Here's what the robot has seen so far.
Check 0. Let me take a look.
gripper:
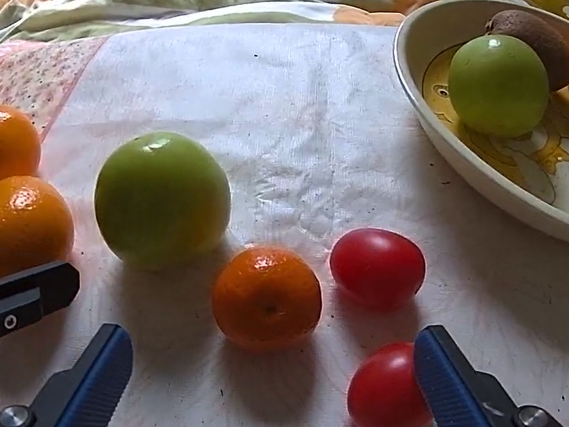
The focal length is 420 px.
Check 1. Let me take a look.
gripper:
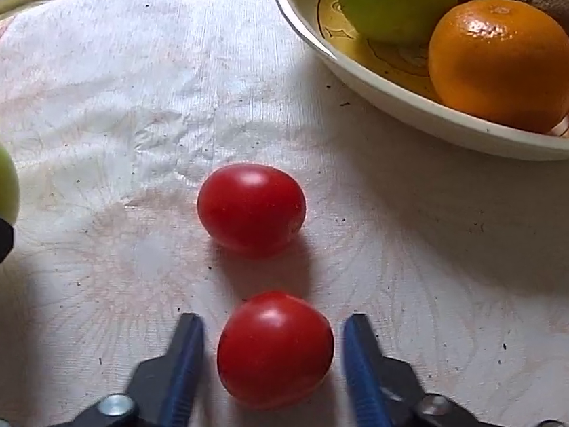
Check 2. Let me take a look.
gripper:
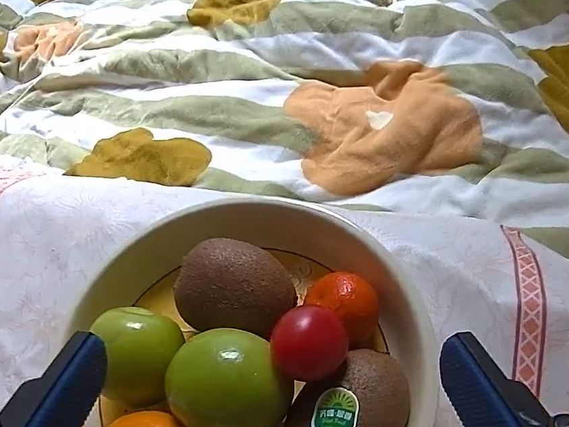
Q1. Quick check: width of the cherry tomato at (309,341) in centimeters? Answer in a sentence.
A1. That'd be about 3.1 centimetres.

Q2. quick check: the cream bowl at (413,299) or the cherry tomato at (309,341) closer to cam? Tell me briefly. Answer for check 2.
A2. The cherry tomato, I think.

